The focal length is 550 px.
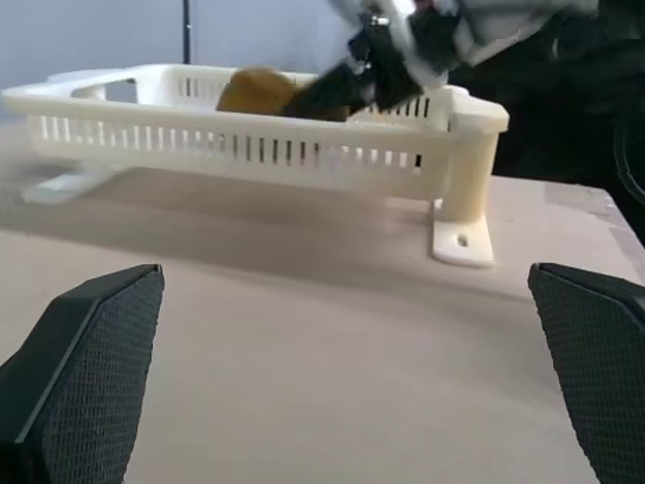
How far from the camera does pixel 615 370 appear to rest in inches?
3.04

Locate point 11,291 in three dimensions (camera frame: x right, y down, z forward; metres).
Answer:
(-0.186, 0.030, 0.317)

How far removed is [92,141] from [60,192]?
0.10 m

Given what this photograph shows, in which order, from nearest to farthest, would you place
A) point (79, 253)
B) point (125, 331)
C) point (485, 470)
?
point (125, 331) < point (485, 470) < point (79, 253)

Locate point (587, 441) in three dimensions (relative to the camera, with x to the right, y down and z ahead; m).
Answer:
(0.040, 0.030, 0.084)

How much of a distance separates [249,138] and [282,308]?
0.12 m

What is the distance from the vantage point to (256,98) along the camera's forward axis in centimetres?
42.2

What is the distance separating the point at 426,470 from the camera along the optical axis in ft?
0.67

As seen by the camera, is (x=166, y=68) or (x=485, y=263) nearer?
(x=485, y=263)

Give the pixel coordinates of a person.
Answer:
(630,113)

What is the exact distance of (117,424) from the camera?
0.08 m

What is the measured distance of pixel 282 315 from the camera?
31.1 cm

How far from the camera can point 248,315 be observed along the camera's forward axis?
308 mm

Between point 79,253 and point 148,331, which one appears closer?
point 148,331

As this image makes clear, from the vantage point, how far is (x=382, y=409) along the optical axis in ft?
0.78

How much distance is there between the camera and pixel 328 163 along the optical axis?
0.36 metres

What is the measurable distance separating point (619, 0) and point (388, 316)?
0.676 feet

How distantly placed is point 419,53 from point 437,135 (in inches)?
2.67
